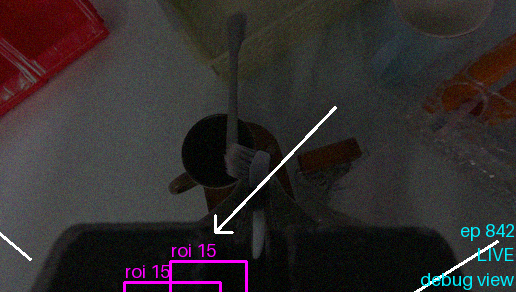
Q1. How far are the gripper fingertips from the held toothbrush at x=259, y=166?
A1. 3.8 cm

